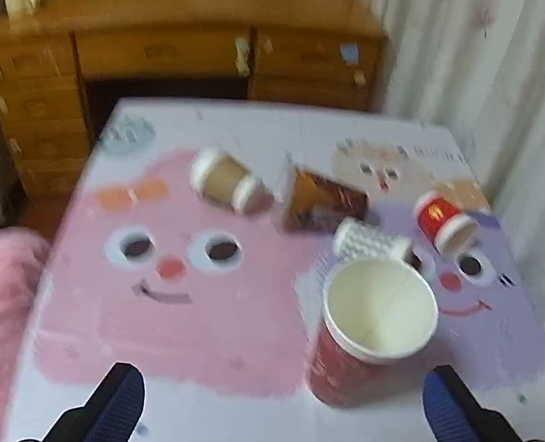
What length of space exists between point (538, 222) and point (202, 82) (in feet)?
3.825

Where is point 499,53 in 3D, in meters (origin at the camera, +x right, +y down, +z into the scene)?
(0.488, -0.381, 0.742)

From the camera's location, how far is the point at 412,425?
41.7 centimetres

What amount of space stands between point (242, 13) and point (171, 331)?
44.77 inches

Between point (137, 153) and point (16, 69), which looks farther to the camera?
point (16, 69)

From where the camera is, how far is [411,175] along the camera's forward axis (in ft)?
2.494

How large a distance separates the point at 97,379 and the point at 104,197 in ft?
1.047

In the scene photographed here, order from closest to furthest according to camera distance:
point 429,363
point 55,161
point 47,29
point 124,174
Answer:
point 429,363, point 124,174, point 47,29, point 55,161

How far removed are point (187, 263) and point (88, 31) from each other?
1079 millimetres

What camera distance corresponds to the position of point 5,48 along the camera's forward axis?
1.161 m

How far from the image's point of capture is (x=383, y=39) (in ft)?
4.103

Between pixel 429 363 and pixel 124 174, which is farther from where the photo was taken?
pixel 124 174

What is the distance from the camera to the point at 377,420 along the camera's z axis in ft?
1.381

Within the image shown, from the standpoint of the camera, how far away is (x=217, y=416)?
412 mm

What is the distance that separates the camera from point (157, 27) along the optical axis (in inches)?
47.73

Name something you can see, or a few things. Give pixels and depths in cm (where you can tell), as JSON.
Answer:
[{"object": "wooden dresser", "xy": [177, 54], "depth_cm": 128.2}, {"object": "red paper cup", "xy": [365, 344]}, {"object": "cartoon-print table", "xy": [177, 436], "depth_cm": 39.1}]

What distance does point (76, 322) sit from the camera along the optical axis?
1.555 feet

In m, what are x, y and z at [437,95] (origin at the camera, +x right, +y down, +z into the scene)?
(0.416, -0.331, 0.957)
